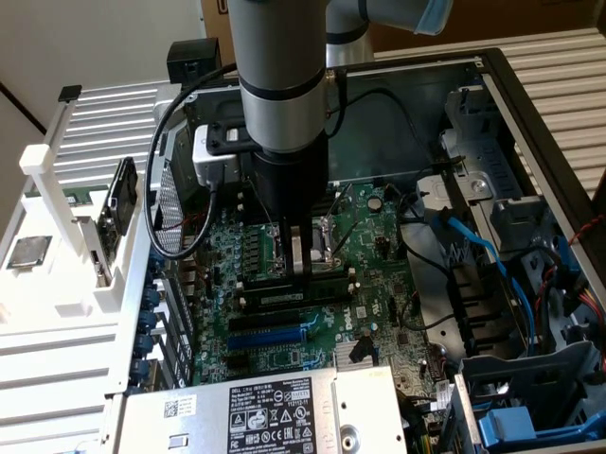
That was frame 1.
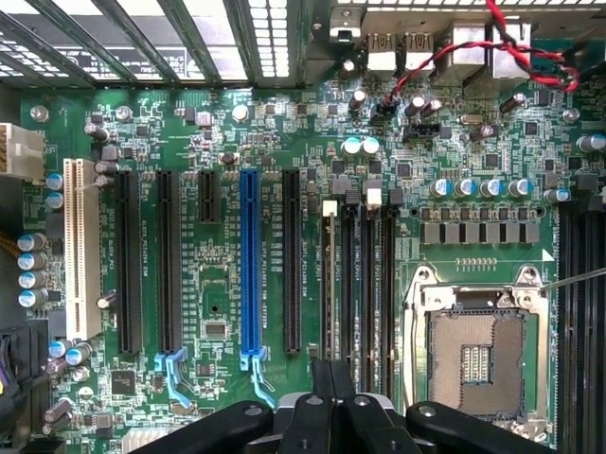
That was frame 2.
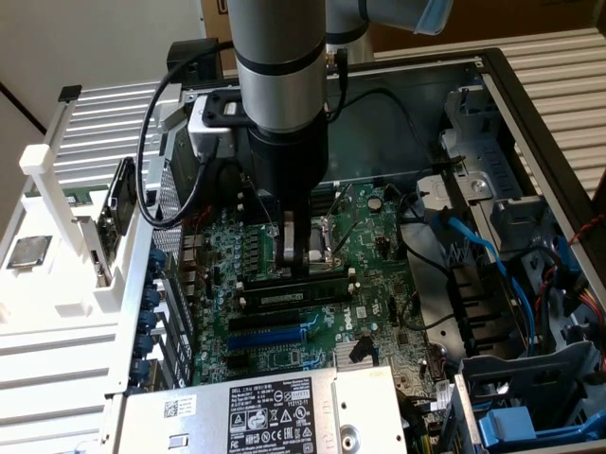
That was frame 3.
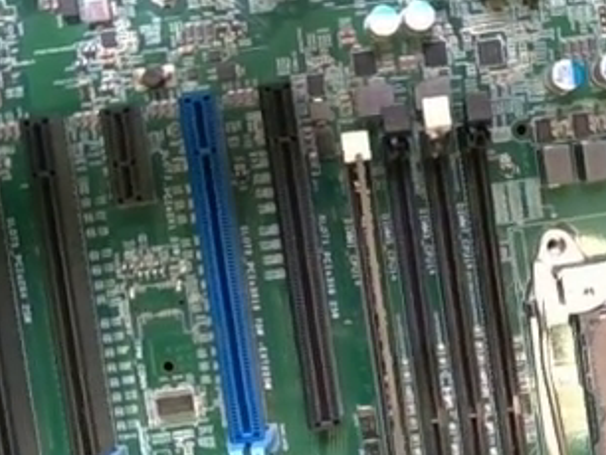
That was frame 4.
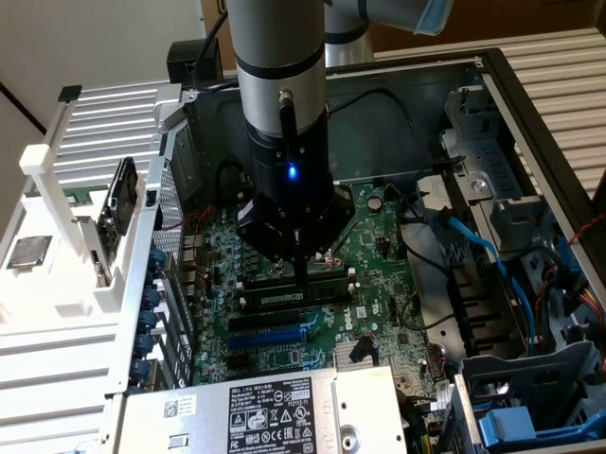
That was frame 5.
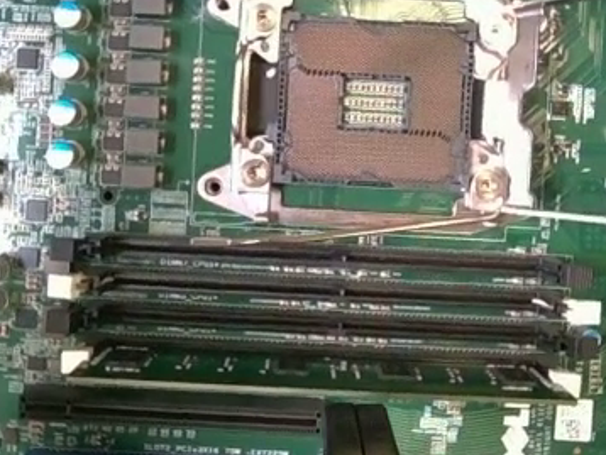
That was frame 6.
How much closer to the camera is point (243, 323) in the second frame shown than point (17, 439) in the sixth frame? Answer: 3.0cm
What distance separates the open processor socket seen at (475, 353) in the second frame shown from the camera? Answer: 19.5cm
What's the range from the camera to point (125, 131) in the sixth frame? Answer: 19.8cm
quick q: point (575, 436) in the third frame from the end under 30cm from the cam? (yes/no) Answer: yes
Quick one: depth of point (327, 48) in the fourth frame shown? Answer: 20.7cm
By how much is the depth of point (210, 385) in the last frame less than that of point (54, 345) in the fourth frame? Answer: 2.7cm
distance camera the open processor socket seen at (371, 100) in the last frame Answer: 20.2cm
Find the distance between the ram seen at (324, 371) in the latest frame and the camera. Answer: 19.5cm
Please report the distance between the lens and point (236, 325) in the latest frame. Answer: 20.5cm
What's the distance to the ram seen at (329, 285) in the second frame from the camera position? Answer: 19.2cm
